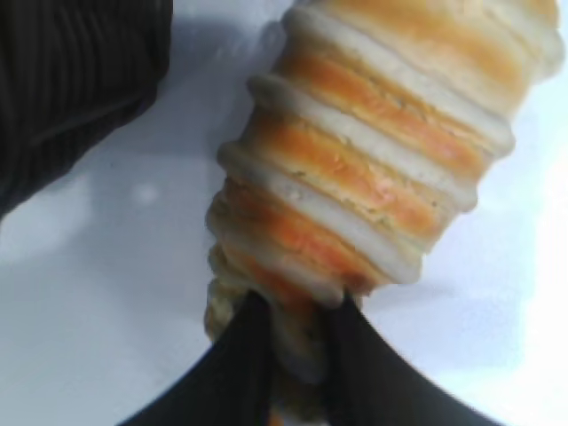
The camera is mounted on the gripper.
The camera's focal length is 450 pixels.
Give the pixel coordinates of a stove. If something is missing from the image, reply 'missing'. missing
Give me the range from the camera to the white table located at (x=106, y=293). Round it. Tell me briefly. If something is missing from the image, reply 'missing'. 17 cm.
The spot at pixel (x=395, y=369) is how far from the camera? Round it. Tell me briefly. Estimated at 8 cm.
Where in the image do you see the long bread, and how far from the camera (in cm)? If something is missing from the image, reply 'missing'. (x=373, y=169), 9 cm
